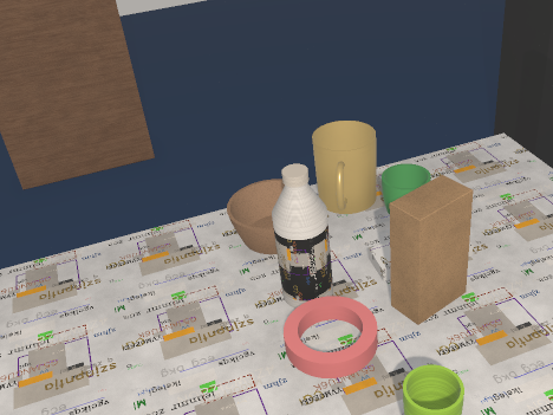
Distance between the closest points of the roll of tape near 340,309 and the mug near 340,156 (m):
0.17
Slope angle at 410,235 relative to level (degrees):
90
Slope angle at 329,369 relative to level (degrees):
89
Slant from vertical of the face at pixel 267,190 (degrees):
14
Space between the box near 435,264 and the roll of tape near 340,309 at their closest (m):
0.04
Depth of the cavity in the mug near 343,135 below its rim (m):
0.11
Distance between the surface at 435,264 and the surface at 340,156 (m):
0.25
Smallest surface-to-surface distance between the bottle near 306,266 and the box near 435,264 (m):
0.08
